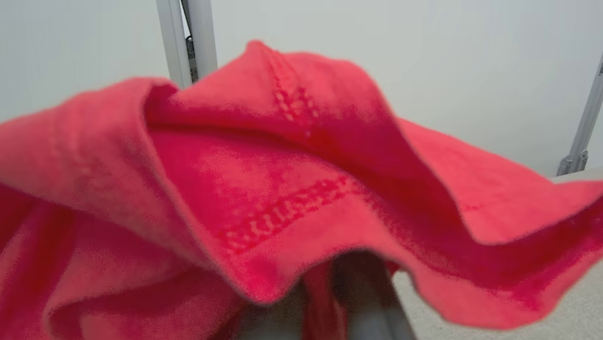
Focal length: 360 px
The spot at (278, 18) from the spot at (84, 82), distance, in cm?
31.8 centimeters
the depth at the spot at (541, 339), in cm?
29.7 centimeters
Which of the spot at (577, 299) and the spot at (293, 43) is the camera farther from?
the spot at (293, 43)
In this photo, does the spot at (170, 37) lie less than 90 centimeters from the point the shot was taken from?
yes
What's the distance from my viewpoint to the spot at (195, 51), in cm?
59.9 centimeters
